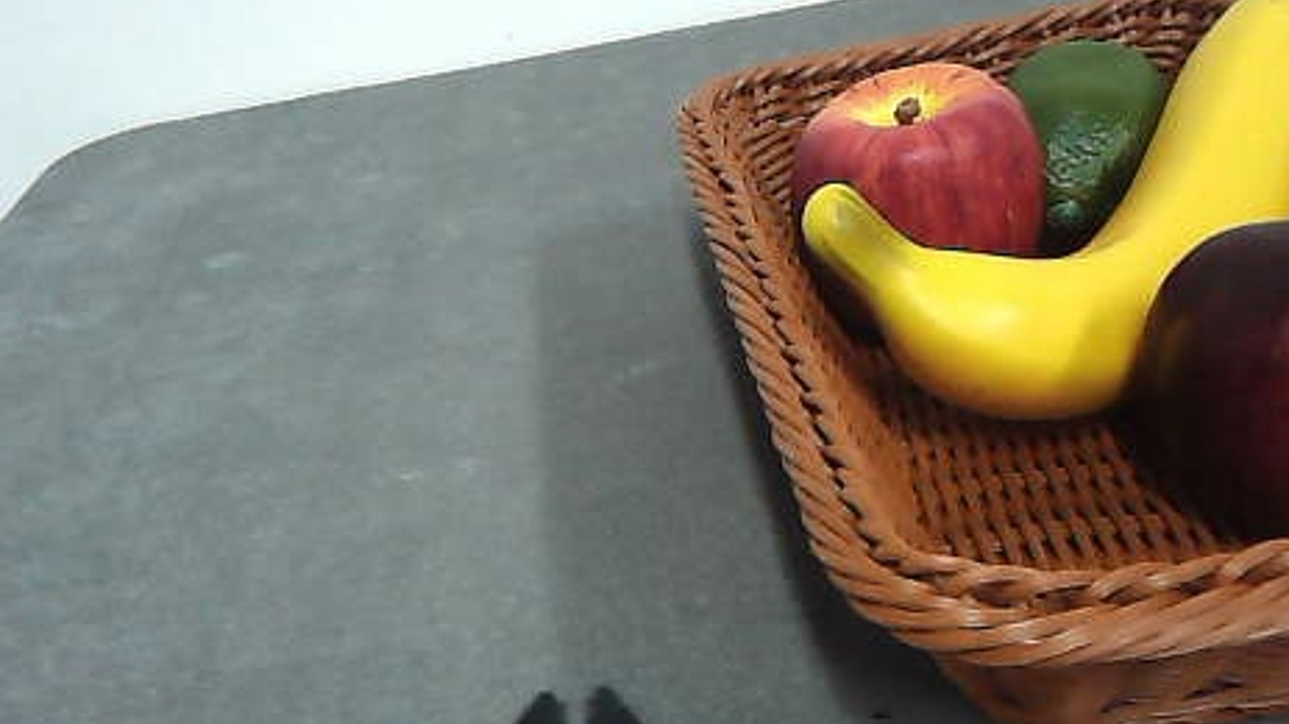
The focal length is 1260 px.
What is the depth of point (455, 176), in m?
0.573
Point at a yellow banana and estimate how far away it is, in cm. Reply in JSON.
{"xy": [1011, 338], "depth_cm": 29.5}
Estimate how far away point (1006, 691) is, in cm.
24.1
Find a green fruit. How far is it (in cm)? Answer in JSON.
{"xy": [1092, 96], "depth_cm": 37.1}
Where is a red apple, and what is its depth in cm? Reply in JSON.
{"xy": [936, 143], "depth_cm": 33.0}
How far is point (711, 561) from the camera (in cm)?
31.9
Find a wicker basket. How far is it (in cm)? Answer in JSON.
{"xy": [936, 491], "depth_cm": 31.1}
